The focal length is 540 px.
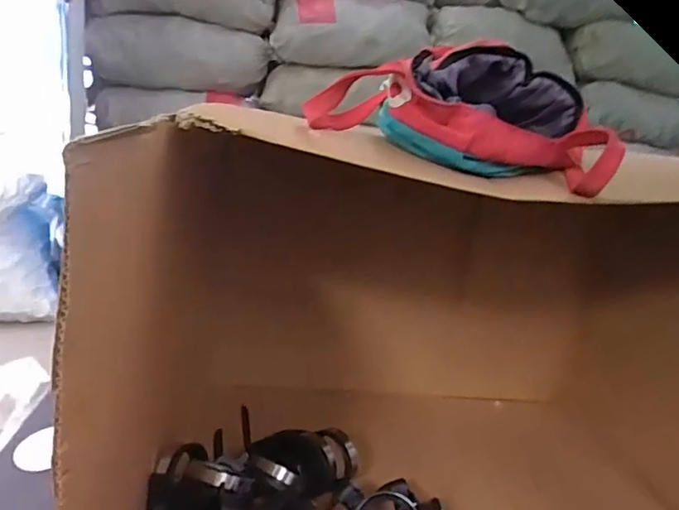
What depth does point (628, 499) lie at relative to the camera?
0.722m

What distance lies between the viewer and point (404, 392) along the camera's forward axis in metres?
1.081

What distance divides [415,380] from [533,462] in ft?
0.905

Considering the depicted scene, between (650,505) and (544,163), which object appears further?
(650,505)

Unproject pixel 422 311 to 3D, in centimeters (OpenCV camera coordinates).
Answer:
(15.6, 10.7, 101.7)

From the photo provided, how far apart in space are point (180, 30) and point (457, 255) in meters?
2.116

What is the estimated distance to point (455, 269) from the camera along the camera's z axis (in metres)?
0.933

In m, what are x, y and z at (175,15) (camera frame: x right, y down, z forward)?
(-0.755, -1.102, 2.485)

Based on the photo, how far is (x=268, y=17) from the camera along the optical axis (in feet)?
8.354

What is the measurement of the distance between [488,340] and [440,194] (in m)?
0.257

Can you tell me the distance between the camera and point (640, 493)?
69.9cm

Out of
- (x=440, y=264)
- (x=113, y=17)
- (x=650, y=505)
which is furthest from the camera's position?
(x=113, y=17)

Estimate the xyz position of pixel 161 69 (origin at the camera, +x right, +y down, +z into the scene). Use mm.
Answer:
(-836, -875, 2545)

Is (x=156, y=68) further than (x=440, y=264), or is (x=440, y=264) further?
(x=156, y=68)

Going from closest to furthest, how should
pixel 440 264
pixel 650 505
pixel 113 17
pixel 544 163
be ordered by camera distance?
1. pixel 544 163
2. pixel 650 505
3. pixel 440 264
4. pixel 113 17

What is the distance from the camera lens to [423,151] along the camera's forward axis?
21.05 inches

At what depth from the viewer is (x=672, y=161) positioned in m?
0.723

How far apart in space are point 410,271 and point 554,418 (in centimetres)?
36.1

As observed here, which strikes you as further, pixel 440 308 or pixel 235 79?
pixel 235 79

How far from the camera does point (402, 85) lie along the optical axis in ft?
1.695

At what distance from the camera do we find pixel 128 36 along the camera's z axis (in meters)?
2.459

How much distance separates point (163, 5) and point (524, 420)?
2.381m

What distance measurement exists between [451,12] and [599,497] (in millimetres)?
2469
